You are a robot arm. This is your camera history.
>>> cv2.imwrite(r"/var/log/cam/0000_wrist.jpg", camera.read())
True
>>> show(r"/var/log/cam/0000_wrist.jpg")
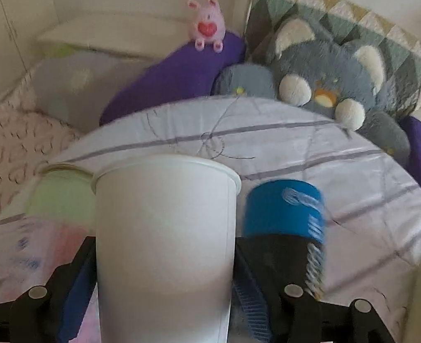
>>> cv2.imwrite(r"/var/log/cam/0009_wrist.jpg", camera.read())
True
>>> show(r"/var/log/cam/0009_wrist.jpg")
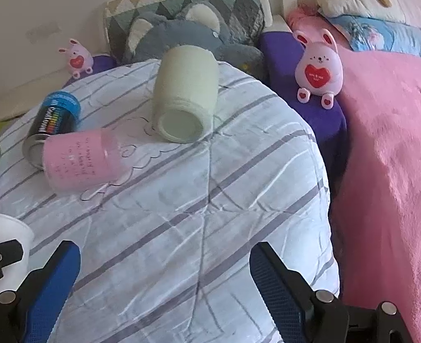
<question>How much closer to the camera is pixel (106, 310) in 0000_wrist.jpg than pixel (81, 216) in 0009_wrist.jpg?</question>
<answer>14.4 centimetres</answer>
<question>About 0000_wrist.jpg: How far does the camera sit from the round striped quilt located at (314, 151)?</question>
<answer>27.7 centimetres</answer>
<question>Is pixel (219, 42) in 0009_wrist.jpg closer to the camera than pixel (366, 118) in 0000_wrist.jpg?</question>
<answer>No</answer>
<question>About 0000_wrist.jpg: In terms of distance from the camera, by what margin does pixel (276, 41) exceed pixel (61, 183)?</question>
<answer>55.2 centimetres</answer>
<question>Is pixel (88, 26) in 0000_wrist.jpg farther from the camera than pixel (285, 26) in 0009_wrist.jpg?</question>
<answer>Yes</answer>
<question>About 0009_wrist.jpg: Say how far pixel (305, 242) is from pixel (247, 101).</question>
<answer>18.8 centimetres</answer>
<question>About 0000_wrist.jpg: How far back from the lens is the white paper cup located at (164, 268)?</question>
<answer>8.1 centimetres</answer>
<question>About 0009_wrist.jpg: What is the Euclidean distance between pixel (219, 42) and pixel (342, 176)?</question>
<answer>60.5 centimetres</answer>
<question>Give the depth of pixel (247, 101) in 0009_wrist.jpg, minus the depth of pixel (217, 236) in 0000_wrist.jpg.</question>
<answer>21.8 centimetres</answer>
